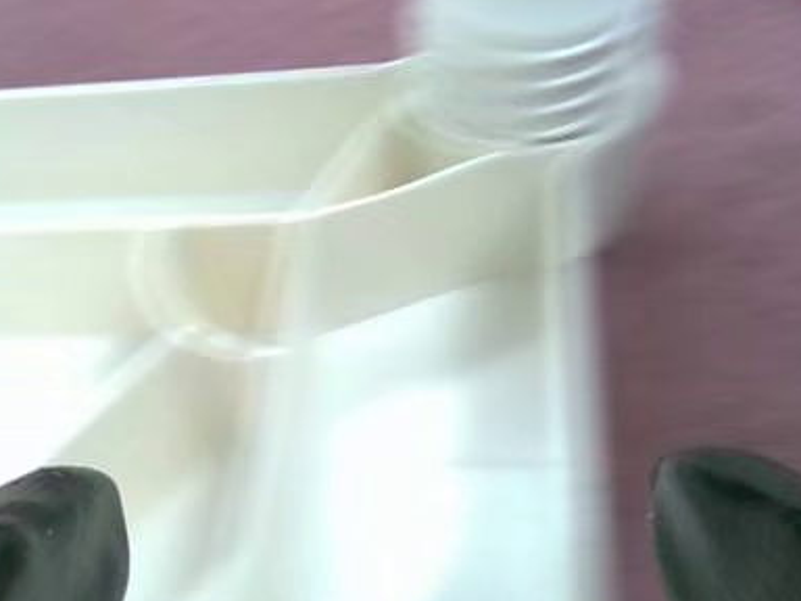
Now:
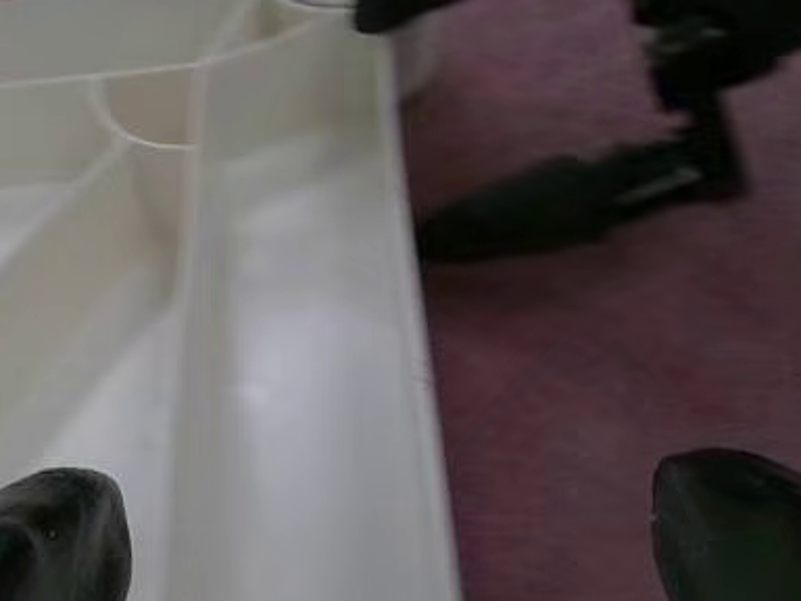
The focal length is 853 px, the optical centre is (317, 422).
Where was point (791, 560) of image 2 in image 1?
on the gripper
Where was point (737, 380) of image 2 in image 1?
out of view
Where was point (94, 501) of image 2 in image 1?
on the gripper
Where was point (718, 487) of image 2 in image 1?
on the gripper
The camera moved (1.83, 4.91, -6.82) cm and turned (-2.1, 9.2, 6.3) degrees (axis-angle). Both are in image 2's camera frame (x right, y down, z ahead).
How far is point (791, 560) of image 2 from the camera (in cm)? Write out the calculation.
Same point in image 1: it moves with the camera, so can't triangulate
Estimated depth: about 7.2 cm
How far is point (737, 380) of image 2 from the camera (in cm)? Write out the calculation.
Same point in image 1: out of view, so can't triangulate
Estimated depth: about 21.7 cm
